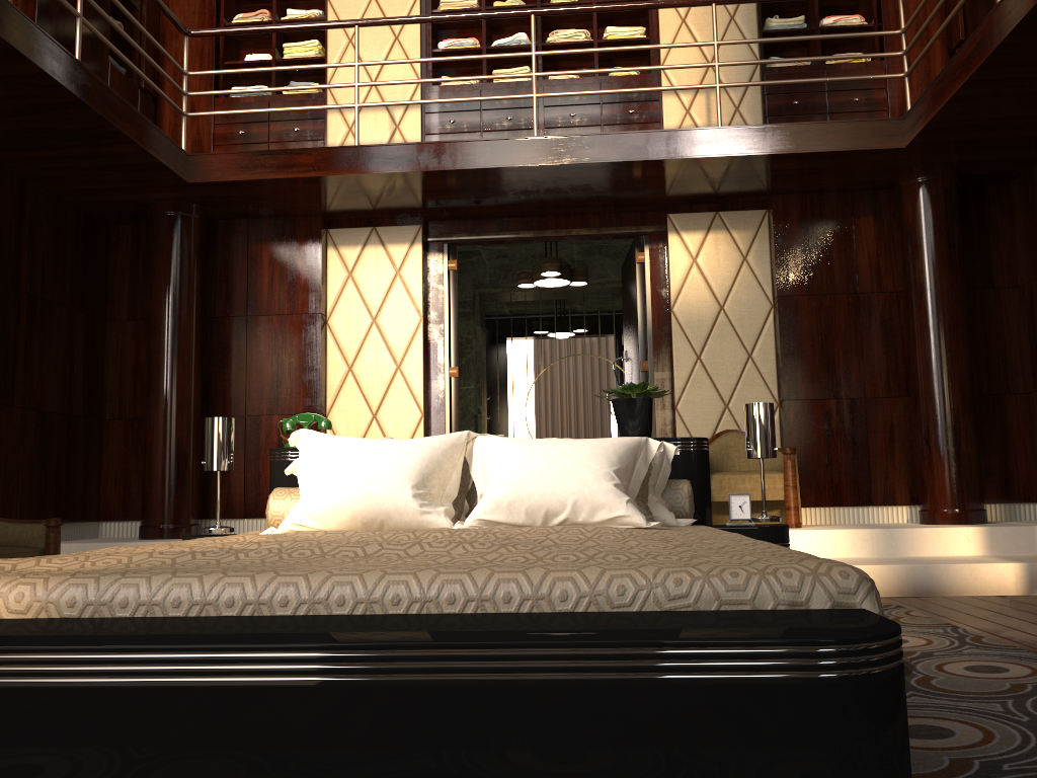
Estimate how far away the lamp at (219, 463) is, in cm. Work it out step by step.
Edges: (218, 416), (217, 534)
Actual size ≈ 40.1 cm
Size in pixels = √((218 - 217)² + (534 - 416)²) = 118 px
Focal length ≈ 900 px
Distance from the camera = focal length × actual size / size in pixels = 900 × 40.1 / 118 = 305.8 cm
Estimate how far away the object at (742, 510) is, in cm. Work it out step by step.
Edges: (740, 493), (740, 527)
Actual size ≈ 10.6 cm
Size in pixels = 527 - 493 = 34 px
Distance from the camera = focal length × actual size / size in pixels = 900 × 10.6 / 34 = 280.6 cm
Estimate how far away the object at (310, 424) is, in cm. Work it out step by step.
Edges: (281, 438), (330, 420)
Actual size ≈ 19.0 cm
Size in pixels = √((330 - 281)² + (438 - 420)²) = 52 px
Distance from the camera = focal length × actual size / size in pixels = 900 × 19.0 / 52 = 328.8 cm
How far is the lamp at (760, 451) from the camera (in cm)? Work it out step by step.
Edges: (759, 402), (763, 522)
Actual size ≈ 39.5 cm
Size in pixels = √((763 - 759)² + (522 - 402)²) = 120 px
Distance from the camera = focal length × actual size / size in pixels = 900 × 39.5 / 120 = 296.2 cm
